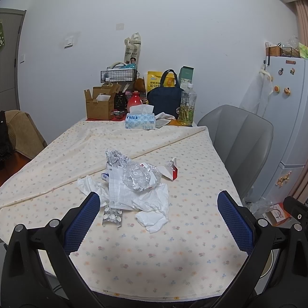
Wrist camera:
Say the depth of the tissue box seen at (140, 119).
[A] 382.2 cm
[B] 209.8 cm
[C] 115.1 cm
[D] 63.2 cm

D

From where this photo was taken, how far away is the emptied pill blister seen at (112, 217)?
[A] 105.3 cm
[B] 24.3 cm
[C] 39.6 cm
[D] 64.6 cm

B

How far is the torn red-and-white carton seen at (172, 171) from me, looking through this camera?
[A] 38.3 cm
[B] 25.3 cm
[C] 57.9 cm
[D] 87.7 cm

A

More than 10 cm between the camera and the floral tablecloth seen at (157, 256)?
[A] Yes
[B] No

A

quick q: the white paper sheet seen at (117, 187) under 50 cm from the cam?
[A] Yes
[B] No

A

